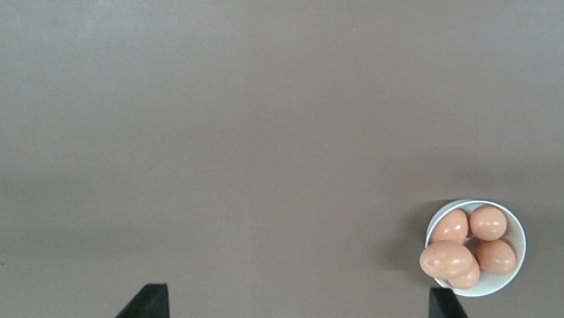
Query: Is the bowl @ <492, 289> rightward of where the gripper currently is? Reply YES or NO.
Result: YES
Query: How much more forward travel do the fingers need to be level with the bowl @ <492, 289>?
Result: approximately 35 centimeters
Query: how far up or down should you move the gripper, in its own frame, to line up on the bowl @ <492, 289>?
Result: 17 centimeters down
